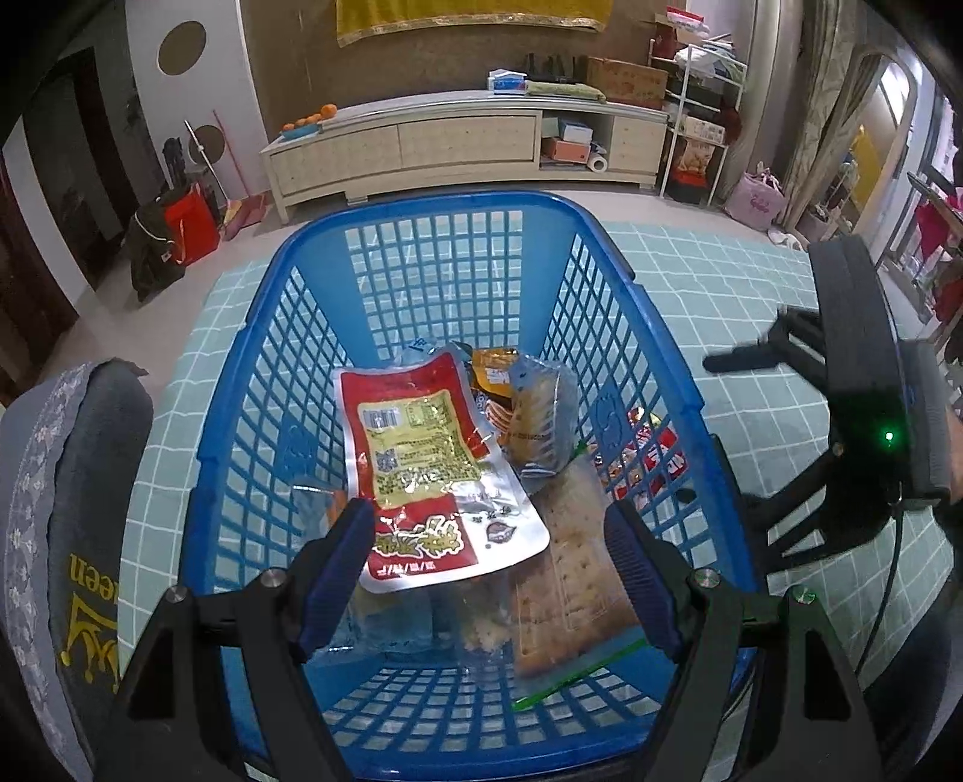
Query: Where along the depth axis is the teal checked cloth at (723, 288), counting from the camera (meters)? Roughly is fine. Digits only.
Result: 0.32
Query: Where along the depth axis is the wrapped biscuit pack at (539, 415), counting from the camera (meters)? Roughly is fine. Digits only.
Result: 0.17
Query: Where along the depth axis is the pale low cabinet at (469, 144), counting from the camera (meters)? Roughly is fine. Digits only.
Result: 1.18
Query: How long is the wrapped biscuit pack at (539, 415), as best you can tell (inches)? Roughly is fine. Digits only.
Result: 3
